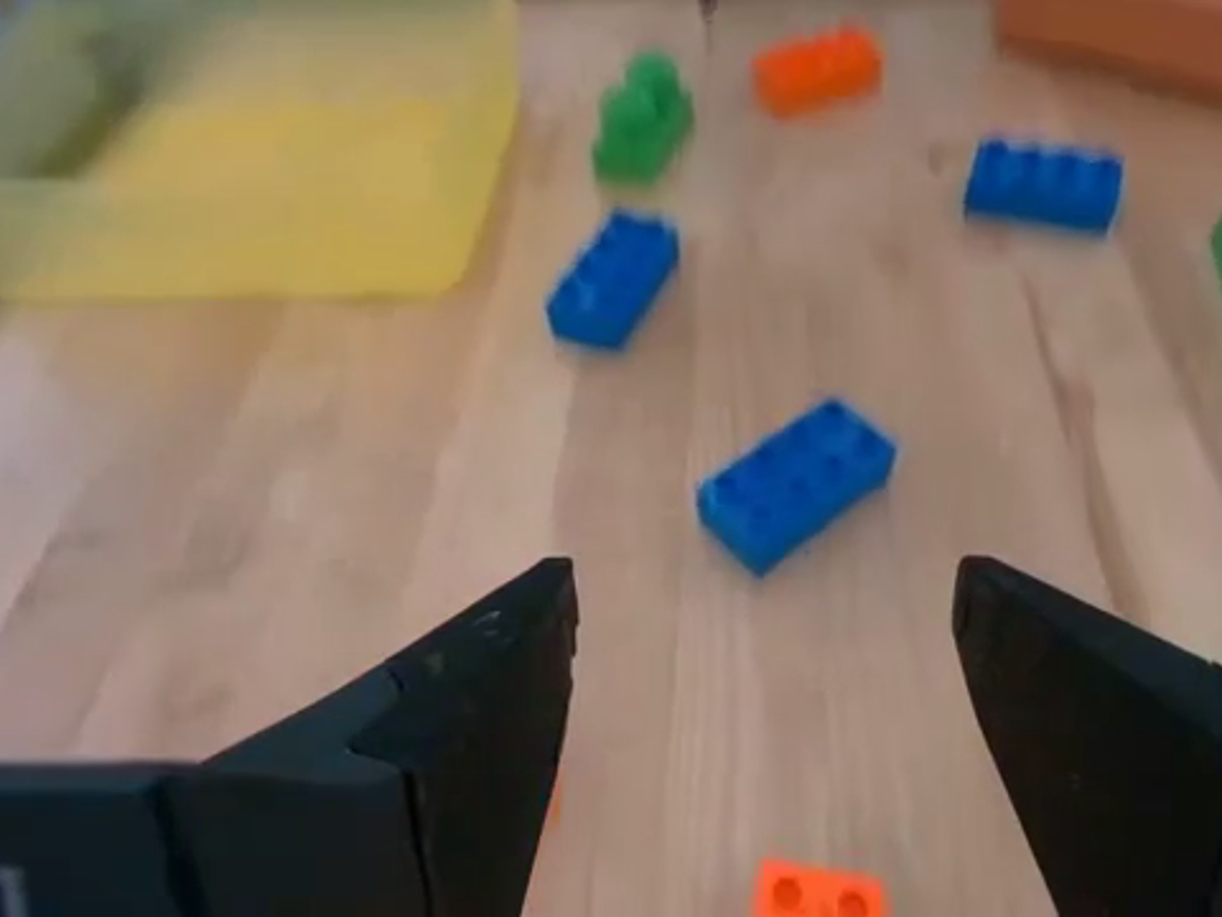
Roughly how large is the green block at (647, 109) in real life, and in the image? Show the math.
Physical size ~ 6.8 cm
Opposite edges: (635, 182), (657, 54)
Size in pixels = sqrt((657 - 635)**2 + (182 - 54)**2) = 130 px
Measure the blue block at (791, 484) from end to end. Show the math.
Physical size ~ 6.5 cm
Opposite edges: (718, 539), (869, 426)
Size in pixels = sqrt((869 - 718)**2 + (539 - 426)**2) = 189 px
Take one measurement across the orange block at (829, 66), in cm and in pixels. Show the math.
Physical size ~ 7.0 cm
Opposite edges: (756, 89), (877, 52)
Size in pixels = sqrt((877 - 756)**2 + (89 - 52)**2) = 127 px
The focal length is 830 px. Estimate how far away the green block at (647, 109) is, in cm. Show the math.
Depth = focal length * physical size / size in pixels = 830 * 6.8 / 130 = 43.4 cm
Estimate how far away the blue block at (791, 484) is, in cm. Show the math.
Depth = focal length * physical size / size in pixels = 830 * 6.5 / 189 = 28.5 cm
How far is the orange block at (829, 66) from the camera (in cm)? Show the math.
Depth = focal length * physical size / size in pixels = 830 * 7.0 / 127 = 45.7 cm
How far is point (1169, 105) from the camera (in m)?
0.424
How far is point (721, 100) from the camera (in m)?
0.453
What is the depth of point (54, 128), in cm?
42.9
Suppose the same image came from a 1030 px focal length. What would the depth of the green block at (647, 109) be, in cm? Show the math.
Depth = focal length * physical size / size in pixels = 1030 * 6.8 / 130 = 53.9 cm
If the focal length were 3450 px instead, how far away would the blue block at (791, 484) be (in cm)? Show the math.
Depth = focal length * physical size / size in pixels = 3450 * 6.5 / 189 = 118.7 cm
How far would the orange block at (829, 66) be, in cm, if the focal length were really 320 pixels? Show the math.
Depth = focal length * physical size / size in pixels = 320 * 7.0 / 127 = 17.6 cm
